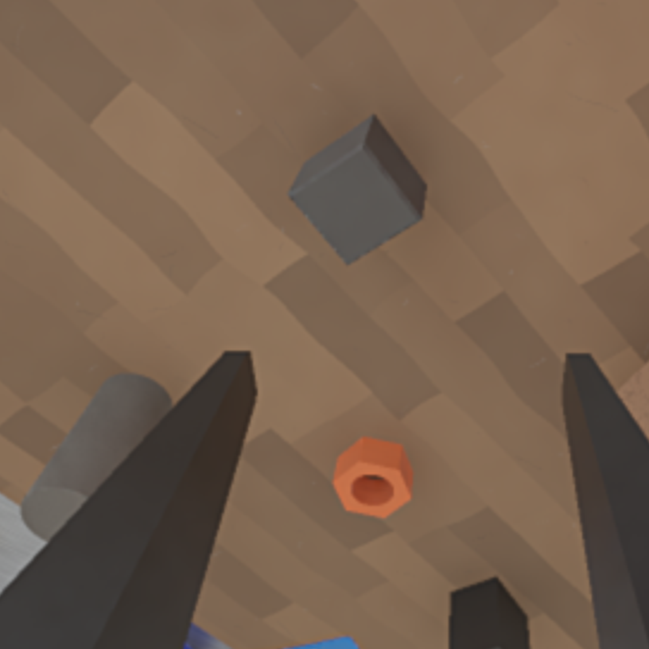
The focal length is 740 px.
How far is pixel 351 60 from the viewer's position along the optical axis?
25.6 cm

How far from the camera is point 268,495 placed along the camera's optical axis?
1.251 feet

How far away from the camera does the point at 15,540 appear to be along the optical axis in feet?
1.416

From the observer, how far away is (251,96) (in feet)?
0.885

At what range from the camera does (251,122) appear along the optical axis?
275 millimetres

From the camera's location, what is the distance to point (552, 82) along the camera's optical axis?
24.6cm

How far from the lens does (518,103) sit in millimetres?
253

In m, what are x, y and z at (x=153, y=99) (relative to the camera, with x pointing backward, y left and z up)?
(-0.277, 0.060, 0.082)

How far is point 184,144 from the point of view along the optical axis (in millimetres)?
285
